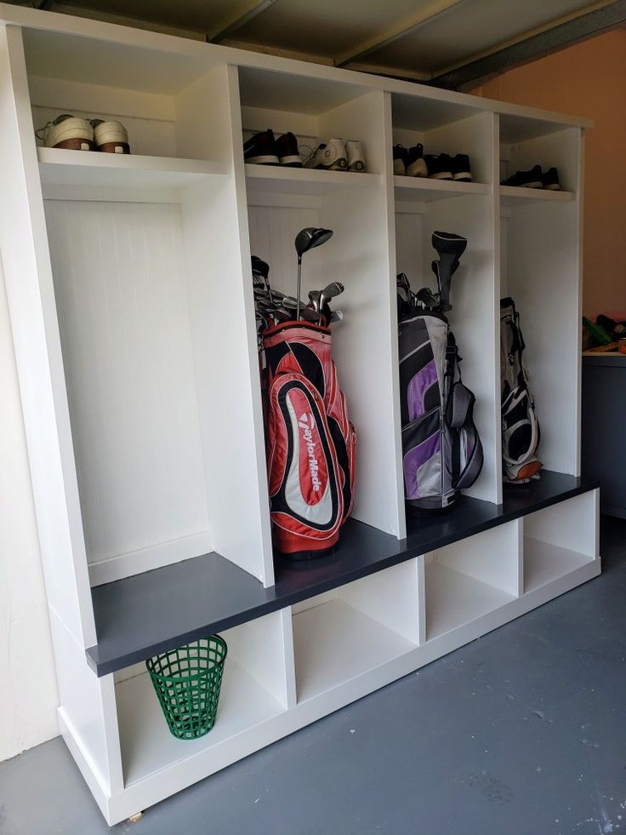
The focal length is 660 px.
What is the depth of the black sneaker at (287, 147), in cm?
190.6
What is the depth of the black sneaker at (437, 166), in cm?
226.2
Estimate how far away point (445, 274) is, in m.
2.26
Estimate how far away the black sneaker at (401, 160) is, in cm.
221.9
